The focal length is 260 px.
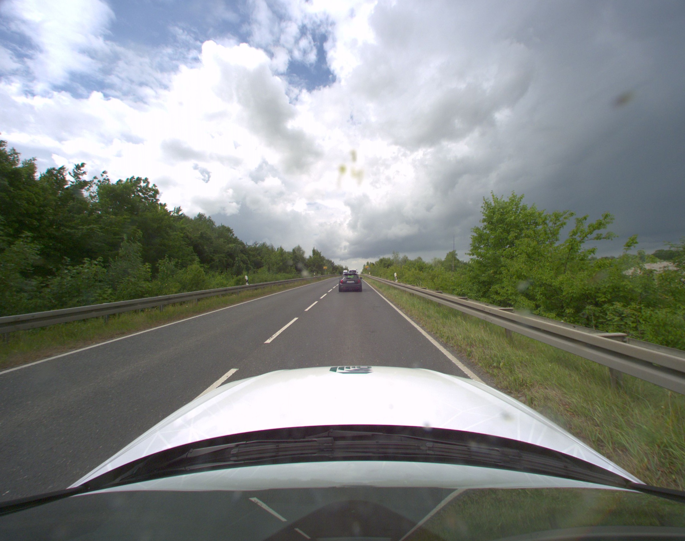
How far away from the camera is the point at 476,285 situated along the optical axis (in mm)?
9939

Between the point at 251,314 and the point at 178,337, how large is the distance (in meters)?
3.25

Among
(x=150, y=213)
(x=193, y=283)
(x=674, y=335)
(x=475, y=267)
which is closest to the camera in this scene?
(x=674, y=335)

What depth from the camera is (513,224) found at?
9456 millimetres

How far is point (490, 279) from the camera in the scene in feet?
31.3

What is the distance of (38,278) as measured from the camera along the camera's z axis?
8.12m

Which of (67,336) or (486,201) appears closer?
(67,336)

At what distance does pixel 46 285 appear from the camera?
819 centimetres

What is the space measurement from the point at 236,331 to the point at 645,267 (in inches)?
368

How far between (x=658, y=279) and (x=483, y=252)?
15.9 feet

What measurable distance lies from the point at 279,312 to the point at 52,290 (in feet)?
23.0

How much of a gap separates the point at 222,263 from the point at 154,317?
41682 mm

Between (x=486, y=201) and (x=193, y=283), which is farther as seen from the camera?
(x=193, y=283)

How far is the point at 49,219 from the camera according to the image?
1277 cm

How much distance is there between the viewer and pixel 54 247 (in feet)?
40.6

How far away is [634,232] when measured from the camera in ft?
19.7

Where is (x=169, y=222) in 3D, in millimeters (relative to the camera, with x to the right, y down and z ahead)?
(-17668, -4589, 25522)

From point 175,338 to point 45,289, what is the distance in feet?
19.2

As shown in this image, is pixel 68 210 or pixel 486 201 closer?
pixel 486 201

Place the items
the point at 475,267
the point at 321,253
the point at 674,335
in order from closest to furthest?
the point at 674,335 → the point at 475,267 → the point at 321,253

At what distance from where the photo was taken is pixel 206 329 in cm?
703

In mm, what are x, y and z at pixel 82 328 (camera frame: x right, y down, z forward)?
(-6631, 1477, 6422)

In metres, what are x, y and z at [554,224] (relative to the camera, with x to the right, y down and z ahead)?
(5.21, -1.10, 6.46)
